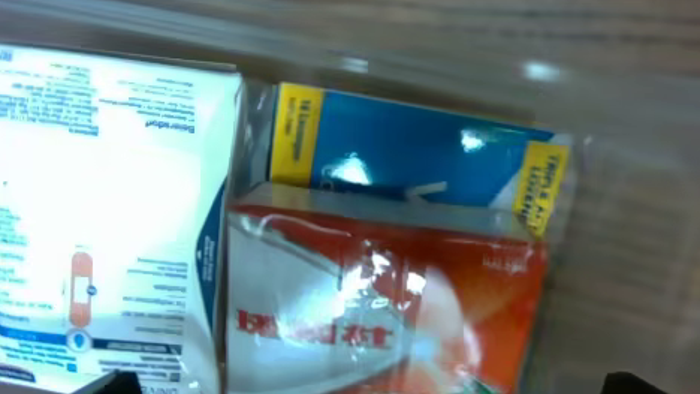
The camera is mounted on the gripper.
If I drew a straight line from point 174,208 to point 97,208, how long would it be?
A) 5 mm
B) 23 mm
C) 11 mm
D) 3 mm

B

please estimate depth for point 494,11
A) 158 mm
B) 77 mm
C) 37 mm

A

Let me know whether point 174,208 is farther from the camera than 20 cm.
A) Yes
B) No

B

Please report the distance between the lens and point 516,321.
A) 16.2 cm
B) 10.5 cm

B

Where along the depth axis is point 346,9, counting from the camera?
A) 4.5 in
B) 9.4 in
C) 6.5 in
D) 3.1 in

C

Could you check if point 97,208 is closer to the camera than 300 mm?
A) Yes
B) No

A

